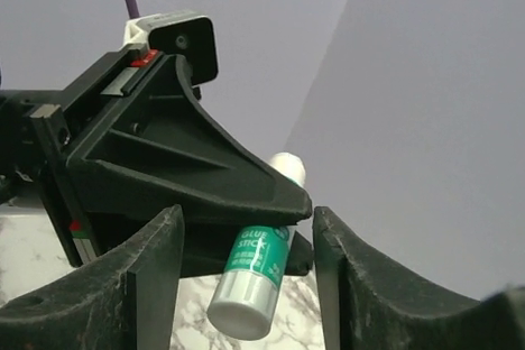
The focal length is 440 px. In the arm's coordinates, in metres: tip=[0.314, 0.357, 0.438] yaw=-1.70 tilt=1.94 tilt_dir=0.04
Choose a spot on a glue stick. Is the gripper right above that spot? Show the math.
Glue stick: pixel (240, 311)
Going straight down, the gripper lands at: (250, 217)
Gap right in the picture ≈ 0.003 m
Gap up in the picture ≈ -0.031 m
Picture right, in the arm's axes = (cos(yaw), sin(yaw)) = (cos(-1.70), sin(-1.70)) = (-0.129, -0.992)
Picture up, in the arm's axes = (-sin(yaw), cos(yaw)) = (0.992, -0.129)
Move = gap right · picture right + gap up · picture up = 0.003 · (-0.129, -0.992) + (-0.031) · (0.992, -0.129) = (-0.031, 0.001) m
New position = tip + move = (0.314, 0.357) + (-0.031, 0.001) = (0.283, 0.358) m
Distance to move = √((-0.031)² + 0.001²) = 0.031 m
Lined up (within 0.02 m)? 0.031 ≥ 0.02, so no
